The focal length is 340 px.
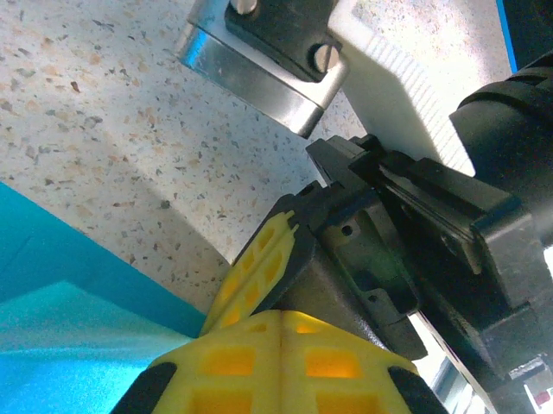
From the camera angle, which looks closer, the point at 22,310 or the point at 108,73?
the point at 22,310

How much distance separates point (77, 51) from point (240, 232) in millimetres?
88

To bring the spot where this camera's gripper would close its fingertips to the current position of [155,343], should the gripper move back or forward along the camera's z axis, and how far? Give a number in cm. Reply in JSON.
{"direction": "forward", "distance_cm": 2.2}

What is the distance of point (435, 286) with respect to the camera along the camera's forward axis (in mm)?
84

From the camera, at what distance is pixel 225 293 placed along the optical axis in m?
0.12

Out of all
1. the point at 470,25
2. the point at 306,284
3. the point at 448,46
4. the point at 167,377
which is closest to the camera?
the point at 167,377

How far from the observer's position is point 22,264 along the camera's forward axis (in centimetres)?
9.4

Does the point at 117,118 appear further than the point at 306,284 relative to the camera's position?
Yes

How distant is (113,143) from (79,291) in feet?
0.16

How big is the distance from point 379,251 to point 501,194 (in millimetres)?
35

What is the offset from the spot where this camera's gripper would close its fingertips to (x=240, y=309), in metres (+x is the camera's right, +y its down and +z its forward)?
(-0.012, -0.002, 0.011)

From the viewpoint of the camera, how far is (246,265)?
0.12 meters

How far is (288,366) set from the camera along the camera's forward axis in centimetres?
6.3

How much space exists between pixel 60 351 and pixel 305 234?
0.261 feet

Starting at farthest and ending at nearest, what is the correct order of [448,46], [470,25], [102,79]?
[470,25], [448,46], [102,79]

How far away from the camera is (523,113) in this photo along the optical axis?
9.6cm

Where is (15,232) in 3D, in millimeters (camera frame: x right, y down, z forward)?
(-74, 7, 94)

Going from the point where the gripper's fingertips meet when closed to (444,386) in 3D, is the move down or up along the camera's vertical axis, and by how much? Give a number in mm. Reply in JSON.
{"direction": "down", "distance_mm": 93}

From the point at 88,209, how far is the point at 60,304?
0.099 feet

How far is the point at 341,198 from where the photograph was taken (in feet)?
0.31

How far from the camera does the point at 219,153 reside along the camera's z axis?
142 millimetres

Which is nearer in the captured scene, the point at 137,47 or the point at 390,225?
the point at 390,225

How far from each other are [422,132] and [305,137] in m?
0.03

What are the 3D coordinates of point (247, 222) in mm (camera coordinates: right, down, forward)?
(-13, 7, 149)

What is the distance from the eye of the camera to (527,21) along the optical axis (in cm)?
50.9

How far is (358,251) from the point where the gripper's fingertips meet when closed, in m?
0.03

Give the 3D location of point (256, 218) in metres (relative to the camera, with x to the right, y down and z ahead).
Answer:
(-0.009, 0.005, 0.152)
